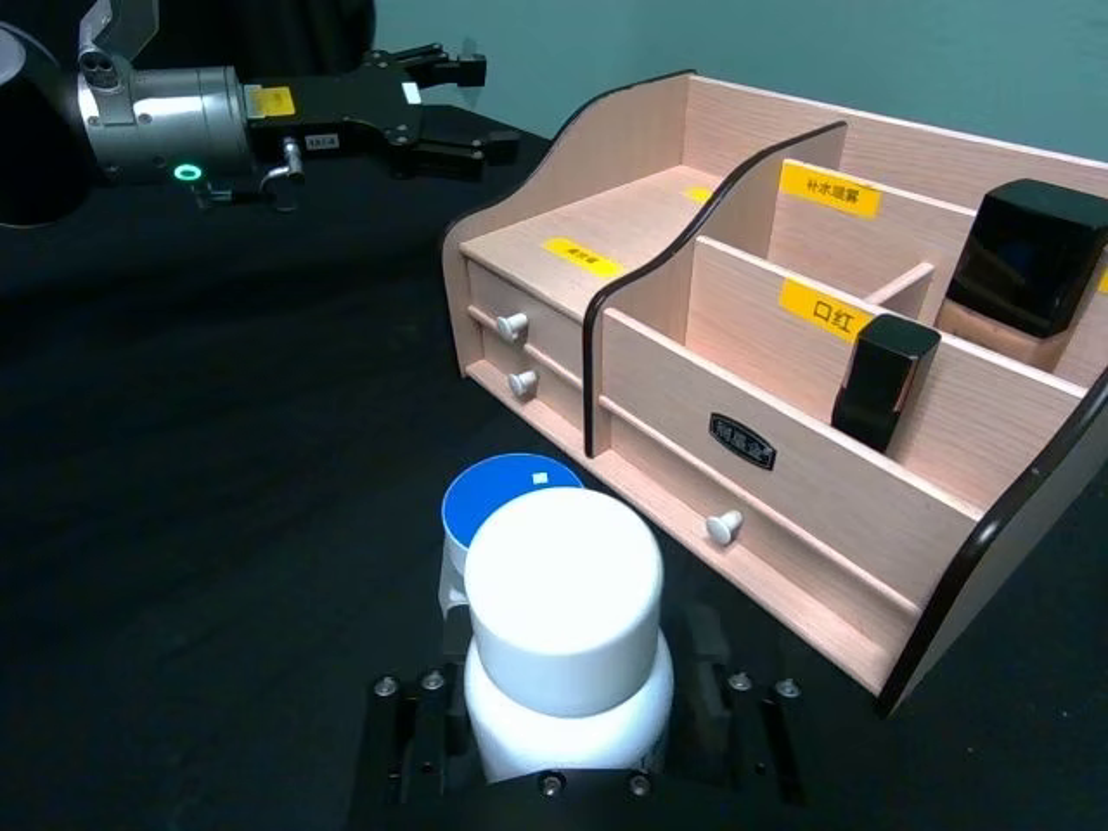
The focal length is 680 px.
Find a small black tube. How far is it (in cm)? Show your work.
Pixel: (882, 383)
Opposite edges: (858, 440), (906, 319)
Apparent span = sqrt((906 - 858)^2 + (440 - 319)^2) = 130 px
True span ≈ 4.2 cm
Depth = focal length * true span / apparent span = 680 * 4.2 / 130 = 22.0 cm
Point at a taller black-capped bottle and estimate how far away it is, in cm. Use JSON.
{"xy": [1020, 262], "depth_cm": 22.4}
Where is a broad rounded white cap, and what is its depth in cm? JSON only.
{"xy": [565, 608], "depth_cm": 11.3}
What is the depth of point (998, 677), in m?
0.249
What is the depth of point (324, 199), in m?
0.630
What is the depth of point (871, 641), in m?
0.252
